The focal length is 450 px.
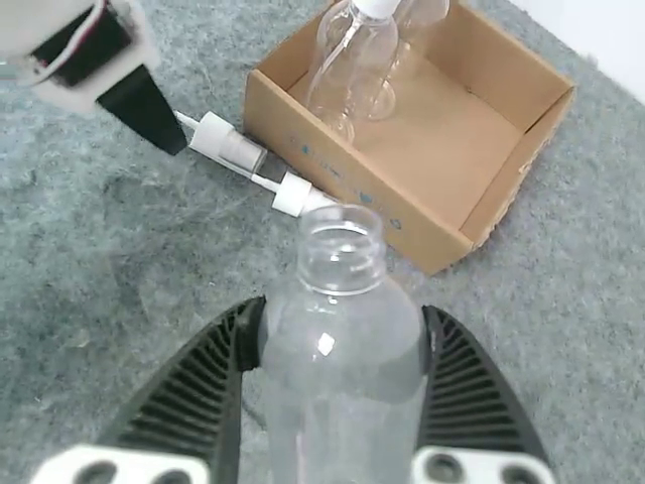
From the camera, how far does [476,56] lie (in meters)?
0.333

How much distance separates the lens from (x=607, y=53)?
0.397 meters

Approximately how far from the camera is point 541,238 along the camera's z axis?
319 millimetres

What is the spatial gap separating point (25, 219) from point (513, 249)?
29.6 centimetres

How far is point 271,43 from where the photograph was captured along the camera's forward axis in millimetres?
345

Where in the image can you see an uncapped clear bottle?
(343, 344)

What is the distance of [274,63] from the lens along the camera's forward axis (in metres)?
0.273

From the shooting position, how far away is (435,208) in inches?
12.08

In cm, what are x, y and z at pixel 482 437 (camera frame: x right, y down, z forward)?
(2.7, 3.5, 8.3)

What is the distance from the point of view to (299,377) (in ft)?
0.394

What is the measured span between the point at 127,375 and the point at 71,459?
16.7cm

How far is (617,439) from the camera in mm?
270

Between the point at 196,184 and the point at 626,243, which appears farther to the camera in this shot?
the point at 626,243

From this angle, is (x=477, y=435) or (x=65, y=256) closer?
(x=477, y=435)

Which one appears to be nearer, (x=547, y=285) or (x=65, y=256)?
(x=65, y=256)

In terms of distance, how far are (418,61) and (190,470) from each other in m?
0.350

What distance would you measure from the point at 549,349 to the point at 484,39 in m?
0.214

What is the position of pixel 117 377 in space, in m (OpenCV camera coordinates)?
(-0.106, 0.066, 0.224)
